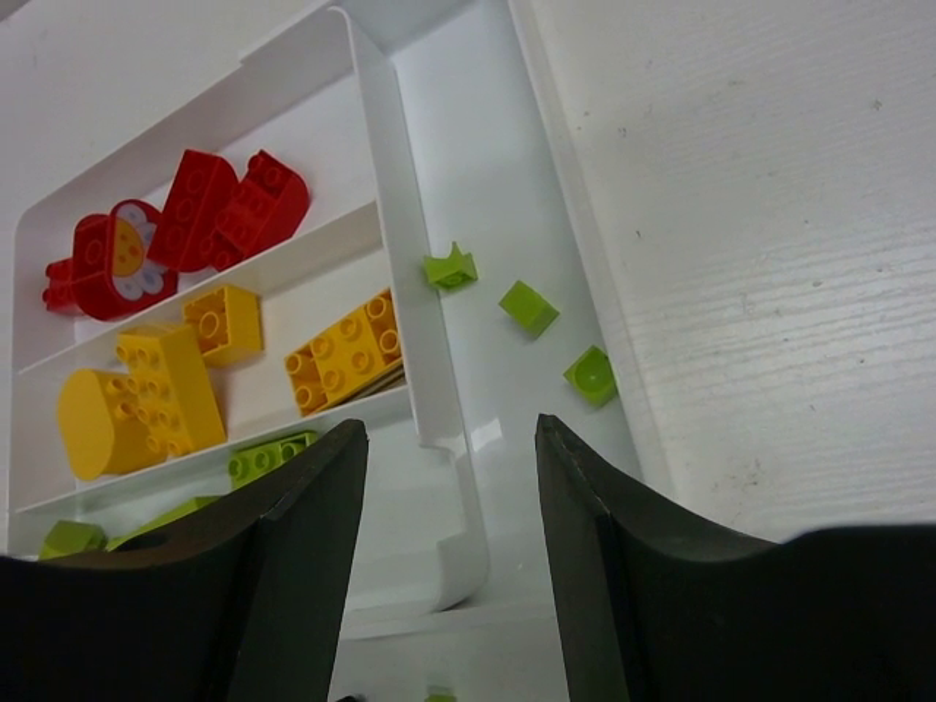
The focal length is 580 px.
**In a left-right flipped copy of this picture, which side would the yellow brick at (x=170, y=380) be on relative to the green brick at (x=521, y=303), left or right?**
right

**Sweeping the gripper from the image's right edge toward its left edge, which object does it meet first, the green brick at (x=521, y=303) or the yellow brick at (x=170, y=380)?**
the green brick

